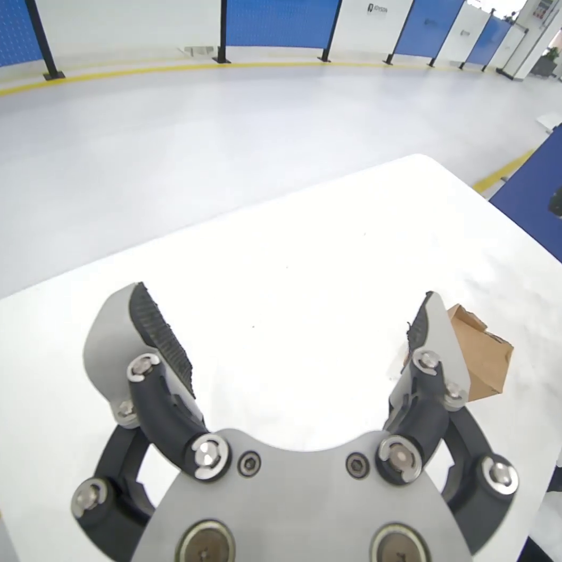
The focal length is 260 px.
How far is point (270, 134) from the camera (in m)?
1.810
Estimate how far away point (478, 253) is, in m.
0.534
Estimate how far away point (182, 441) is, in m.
0.064
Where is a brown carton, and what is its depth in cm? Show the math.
Pixel: (487, 354)
Endpoints: (477, 318), (496, 394)
Size in pixels = √((496 − 477)² + (394 − 318)²) = 78 px
Actual size ≈ 8.9 cm
Depth = focal length × actual size / size in pixels = 260 × 8.9 / 78 = 29.7 cm
